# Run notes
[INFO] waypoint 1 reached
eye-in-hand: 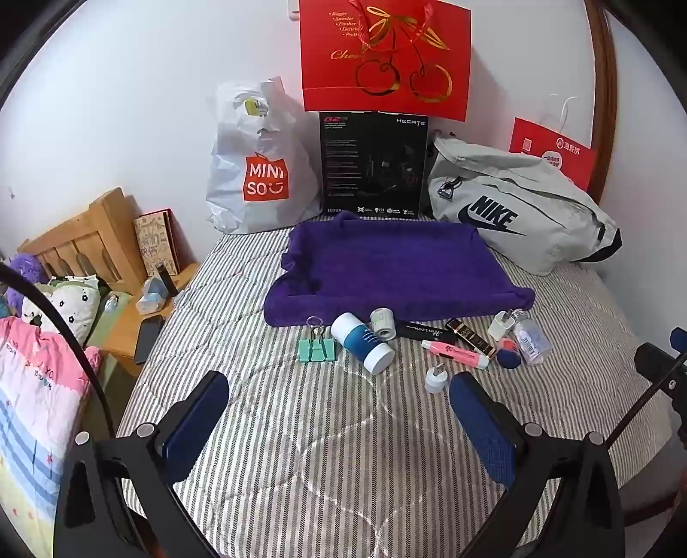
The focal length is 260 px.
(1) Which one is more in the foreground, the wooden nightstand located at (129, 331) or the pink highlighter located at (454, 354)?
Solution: pink highlighter
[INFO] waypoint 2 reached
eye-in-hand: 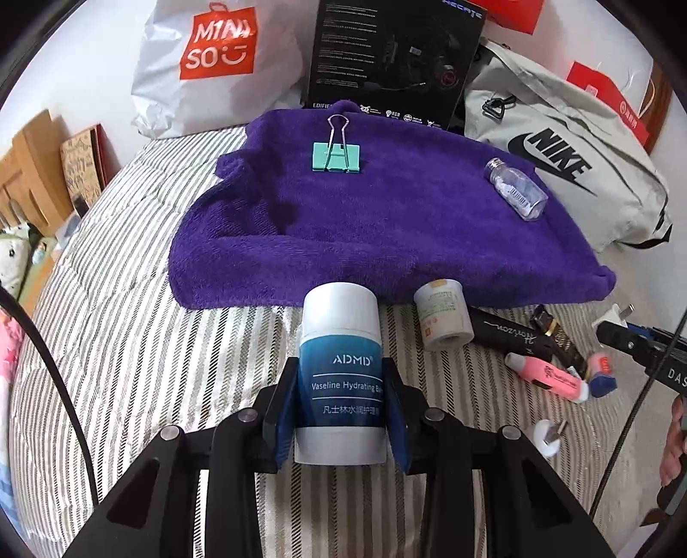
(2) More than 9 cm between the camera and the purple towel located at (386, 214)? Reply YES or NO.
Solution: YES.
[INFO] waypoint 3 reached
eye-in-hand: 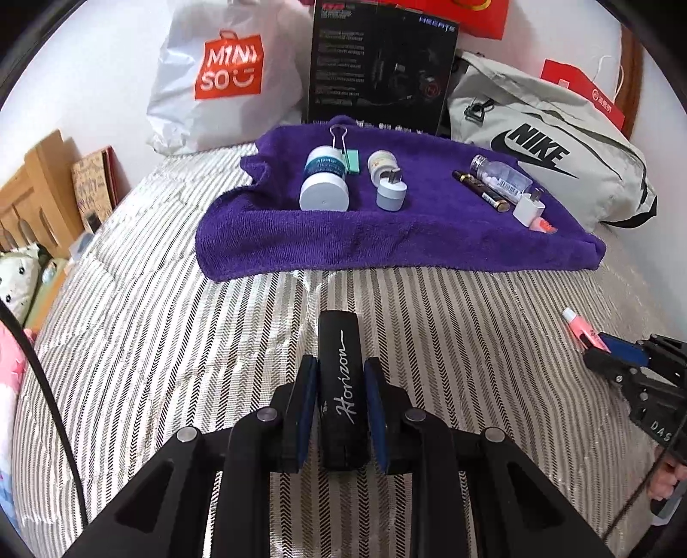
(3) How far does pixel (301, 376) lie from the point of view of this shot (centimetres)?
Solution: 10.3
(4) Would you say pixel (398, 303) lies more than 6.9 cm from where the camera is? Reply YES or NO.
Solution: YES.
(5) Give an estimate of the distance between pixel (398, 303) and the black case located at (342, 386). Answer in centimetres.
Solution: 6.6
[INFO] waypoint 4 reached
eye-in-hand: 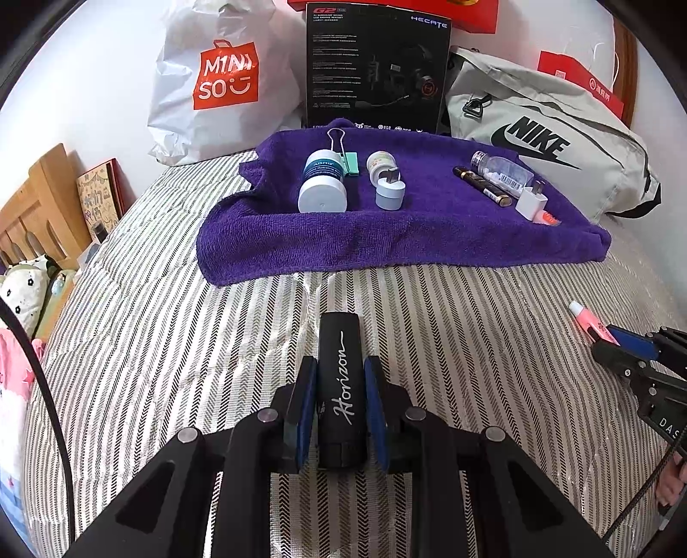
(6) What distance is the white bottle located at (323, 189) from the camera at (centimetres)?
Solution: 17.1
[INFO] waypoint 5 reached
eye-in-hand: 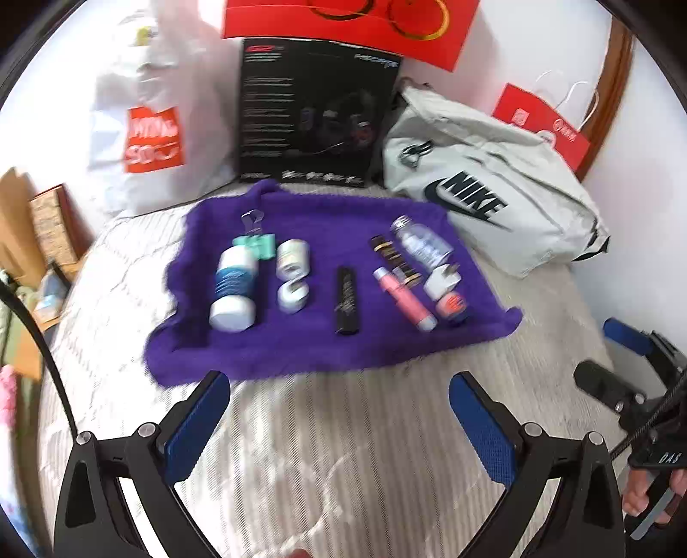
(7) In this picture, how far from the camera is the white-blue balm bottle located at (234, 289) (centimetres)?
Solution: 21.4
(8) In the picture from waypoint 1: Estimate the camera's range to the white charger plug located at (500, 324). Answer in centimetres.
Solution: 29.8
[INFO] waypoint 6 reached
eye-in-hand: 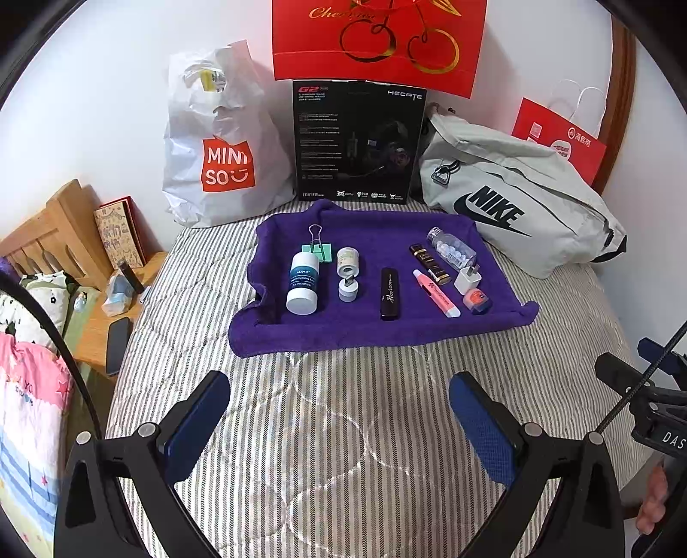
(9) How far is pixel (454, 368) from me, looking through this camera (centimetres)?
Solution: 28.0
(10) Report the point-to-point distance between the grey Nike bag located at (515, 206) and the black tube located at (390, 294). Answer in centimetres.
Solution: 26.0
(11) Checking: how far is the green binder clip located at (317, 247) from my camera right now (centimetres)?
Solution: 36.2
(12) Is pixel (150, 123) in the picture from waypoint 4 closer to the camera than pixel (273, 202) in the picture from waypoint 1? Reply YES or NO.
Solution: YES.
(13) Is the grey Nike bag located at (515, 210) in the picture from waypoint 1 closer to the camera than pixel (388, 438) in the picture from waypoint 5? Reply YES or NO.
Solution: NO.
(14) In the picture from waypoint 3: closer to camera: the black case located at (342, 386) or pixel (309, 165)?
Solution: black case located at (342, 386)
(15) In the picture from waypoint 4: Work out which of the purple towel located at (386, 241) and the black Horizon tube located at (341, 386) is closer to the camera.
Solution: black Horizon tube
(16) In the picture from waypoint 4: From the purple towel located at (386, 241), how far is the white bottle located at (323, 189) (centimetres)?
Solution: 5.9
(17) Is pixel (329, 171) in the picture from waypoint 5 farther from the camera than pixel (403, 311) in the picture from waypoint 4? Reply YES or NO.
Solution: YES.
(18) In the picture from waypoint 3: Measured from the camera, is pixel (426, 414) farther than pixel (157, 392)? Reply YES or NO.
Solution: NO.
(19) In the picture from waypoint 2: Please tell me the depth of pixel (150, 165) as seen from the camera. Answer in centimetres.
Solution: 21.5
